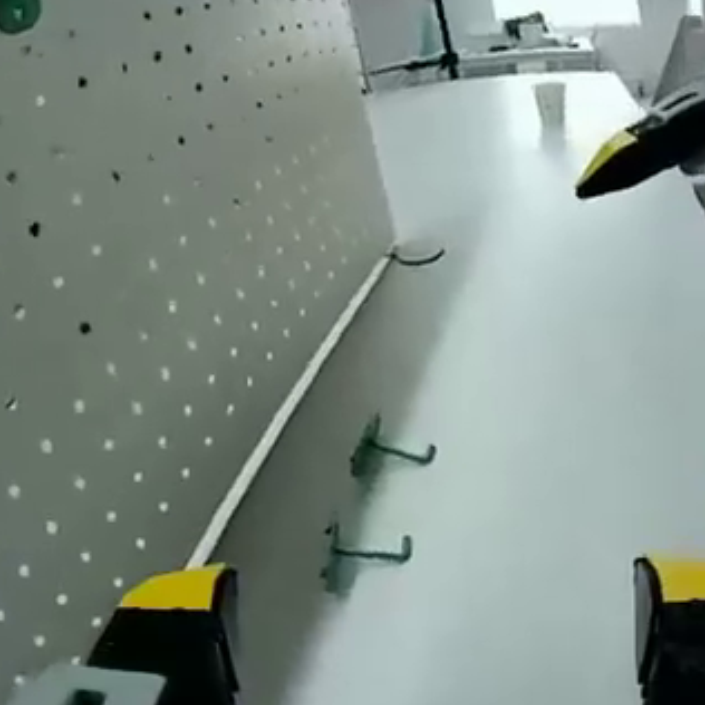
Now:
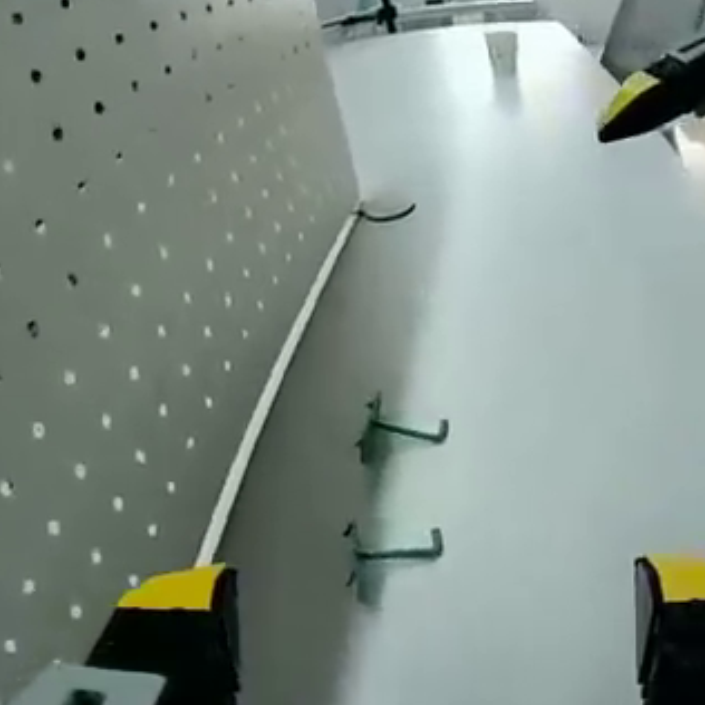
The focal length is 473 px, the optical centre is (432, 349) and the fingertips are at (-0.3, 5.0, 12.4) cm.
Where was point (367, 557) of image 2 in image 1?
[343, 554]
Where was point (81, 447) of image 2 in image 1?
[83, 464]
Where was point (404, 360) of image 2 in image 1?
[411, 390]
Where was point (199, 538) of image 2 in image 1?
[193, 543]
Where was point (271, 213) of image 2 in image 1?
[302, 253]
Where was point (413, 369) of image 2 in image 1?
[418, 398]
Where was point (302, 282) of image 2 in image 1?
[327, 316]
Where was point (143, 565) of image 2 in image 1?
[131, 569]
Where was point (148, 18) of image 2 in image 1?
[196, 80]
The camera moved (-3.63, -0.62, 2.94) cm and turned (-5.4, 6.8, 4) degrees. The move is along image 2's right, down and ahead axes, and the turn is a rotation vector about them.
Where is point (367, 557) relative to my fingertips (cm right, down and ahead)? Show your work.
Match in image 1: (343, 554)
Lens distortion: noticeable, but triangulation still works here
With the camera's turn undone = (343, 554) rotated by (5.4, -6.8, -4) degrees = (301, 515)
Shift in x = 301 - 367 = -66 px
Pixels from centre = 301 - 432 = -131 px
Depth = (focal length · move right - pixels from centre · move ahead) / shift = (473 · (-3.63) - (-131) · 2.94) / (-66) = (-1716.99 - (-385.14)) / (-66) = -1331.85 / (-66) = 20.2 cm
Right of the camera ≈ -3.0 cm
Down from the camera ≈ 9.6 cm
From the fingertips = (right, down, depth) - fingertips = (-3.0, 9.6, 20.2) - (-0.3, 5.0, 12.4) = (-2.7, 4.6, 7.8) cm
Would the fingertips close on that exact spot? no
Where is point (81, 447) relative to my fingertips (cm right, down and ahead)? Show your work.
Match in image 1: (83, 464)
Lens distortion: too large to triangulate
Depth ≈ 14.2 cm
Right of the camera ≈ -13.5 cm
Down from the camera ≈ 3.8 cm
From the fingertips = (right, down, depth) - fingertips = (-13.5, 3.8, 14.2) - (-0.3, 5.0, 12.4) = (-13.2, -1.2, 1.8) cm
Would the fingertips close on that exact spot? no
